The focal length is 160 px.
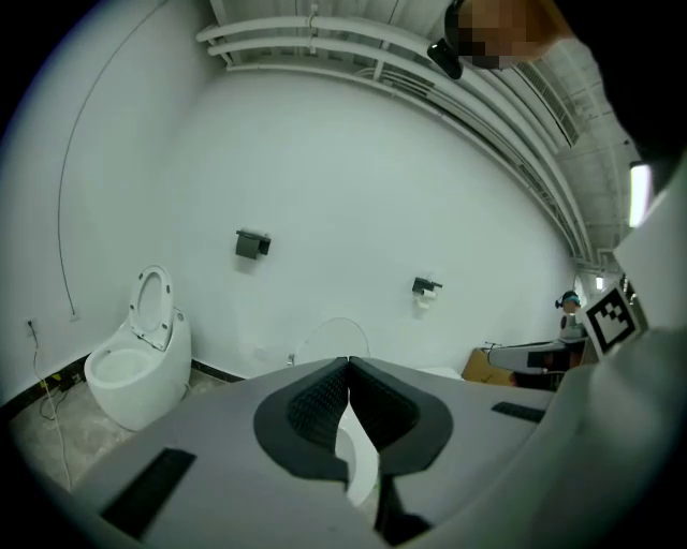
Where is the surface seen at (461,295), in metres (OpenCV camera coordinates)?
(0.889, 0.152, 1.089)

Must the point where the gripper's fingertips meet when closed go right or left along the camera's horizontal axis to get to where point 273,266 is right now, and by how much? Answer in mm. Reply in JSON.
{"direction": "left", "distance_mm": 429}

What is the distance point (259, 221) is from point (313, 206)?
1.098 ft

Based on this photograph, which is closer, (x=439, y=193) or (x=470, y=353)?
(x=439, y=193)

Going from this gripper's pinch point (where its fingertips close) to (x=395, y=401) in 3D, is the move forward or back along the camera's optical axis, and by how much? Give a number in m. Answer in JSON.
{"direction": "back", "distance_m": 0.044}

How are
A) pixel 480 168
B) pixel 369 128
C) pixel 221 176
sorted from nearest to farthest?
pixel 221 176, pixel 369 128, pixel 480 168

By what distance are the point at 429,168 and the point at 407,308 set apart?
1.006 metres

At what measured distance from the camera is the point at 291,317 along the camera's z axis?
94.5 cm

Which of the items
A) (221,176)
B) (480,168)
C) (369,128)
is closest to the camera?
(221,176)

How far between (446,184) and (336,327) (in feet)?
4.007

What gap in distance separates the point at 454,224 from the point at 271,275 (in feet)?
4.236

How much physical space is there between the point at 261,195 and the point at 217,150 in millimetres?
520

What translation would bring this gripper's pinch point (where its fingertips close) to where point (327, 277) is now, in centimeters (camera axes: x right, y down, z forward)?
(-11.0, -4.4, 83.9)

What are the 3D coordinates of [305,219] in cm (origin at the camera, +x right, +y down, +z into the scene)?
(-23.1, -32.7, 89.6)

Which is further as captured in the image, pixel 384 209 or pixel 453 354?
pixel 453 354

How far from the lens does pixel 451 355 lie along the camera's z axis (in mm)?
1141

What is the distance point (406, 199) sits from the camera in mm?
959

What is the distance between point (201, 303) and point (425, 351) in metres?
1.623

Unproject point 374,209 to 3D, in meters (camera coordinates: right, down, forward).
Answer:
(0.176, -0.404, 0.940)

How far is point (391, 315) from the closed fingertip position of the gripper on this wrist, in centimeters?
98.7

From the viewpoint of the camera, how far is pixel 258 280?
2.943 ft

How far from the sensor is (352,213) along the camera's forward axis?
927 mm

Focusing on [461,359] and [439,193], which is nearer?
[439,193]

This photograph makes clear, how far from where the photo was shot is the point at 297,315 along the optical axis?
949 millimetres

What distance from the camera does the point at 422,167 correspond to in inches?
37.45

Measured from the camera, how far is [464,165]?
0.995 m

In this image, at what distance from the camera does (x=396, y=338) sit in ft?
3.446
